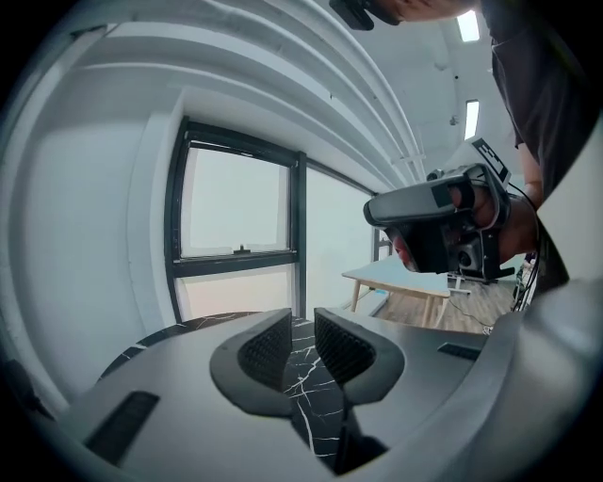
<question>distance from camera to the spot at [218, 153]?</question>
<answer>77.0 cm</answer>
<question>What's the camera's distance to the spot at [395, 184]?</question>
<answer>215.5 cm</answer>
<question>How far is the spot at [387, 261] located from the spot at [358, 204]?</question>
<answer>87.1 cm</answer>
